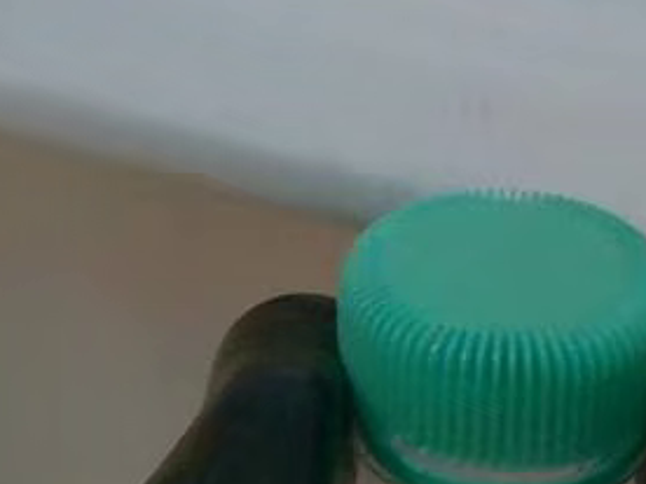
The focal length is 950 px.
Q1. Nearer to camera: pixel column 520, row 377, or pixel column 544, row 181?
A1. pixel column 520, row 377

Q2. How far from the camera would you say pixel column 537, row 242 is (millimeters)? Just the number.
A2. 84

Q3. Guess how far pixel column 324, row 153 is from the lens. (Unit: millimeters) Just the number.
A3. 105

